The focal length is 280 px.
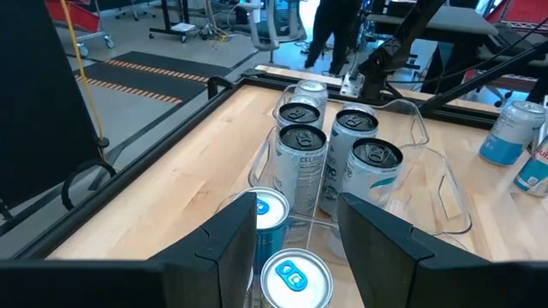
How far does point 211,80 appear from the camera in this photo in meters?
0.783

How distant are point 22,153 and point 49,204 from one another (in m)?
0.337

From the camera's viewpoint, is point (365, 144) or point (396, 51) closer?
point (365, 144)

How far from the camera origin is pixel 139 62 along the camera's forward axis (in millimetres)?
3513

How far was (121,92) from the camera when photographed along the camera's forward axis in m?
2.775

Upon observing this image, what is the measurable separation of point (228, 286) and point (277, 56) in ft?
11.962

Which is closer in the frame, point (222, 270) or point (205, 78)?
point (222, 270)

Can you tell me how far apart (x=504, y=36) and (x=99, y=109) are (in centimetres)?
285.5

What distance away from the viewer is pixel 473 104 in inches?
31.77

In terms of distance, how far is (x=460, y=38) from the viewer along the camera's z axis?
3.512 ft

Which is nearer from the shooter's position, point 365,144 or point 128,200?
point 365,144

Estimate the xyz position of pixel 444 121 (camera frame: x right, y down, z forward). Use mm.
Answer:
(439, -92, 718)

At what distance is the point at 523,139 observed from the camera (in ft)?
1.682

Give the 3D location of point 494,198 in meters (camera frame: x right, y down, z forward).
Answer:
(0.388, 0.075, 0.488)

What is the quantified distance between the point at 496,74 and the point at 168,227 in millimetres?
778

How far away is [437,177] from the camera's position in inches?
20.82

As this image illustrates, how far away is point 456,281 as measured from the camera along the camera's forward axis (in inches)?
1.81

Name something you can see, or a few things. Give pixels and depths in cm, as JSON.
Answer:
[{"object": "can tops", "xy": [295, 278], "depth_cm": 15.1}]
